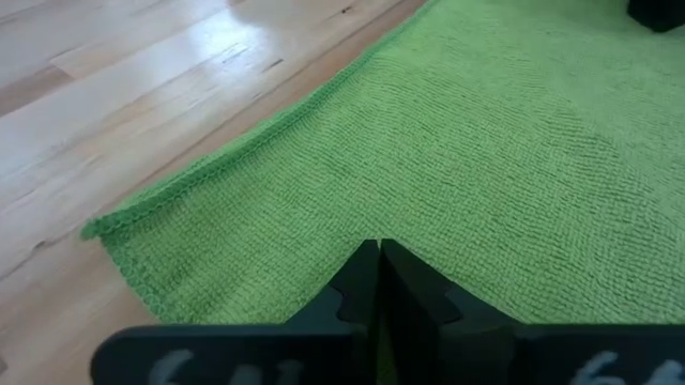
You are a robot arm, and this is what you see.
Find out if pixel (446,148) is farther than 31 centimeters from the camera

No.

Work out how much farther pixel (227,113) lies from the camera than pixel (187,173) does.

2.7 centimeters.

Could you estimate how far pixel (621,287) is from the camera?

9.6 centimeters.

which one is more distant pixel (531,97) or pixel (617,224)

Pixel (531,97).

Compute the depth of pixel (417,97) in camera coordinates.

14.5 centimeters.

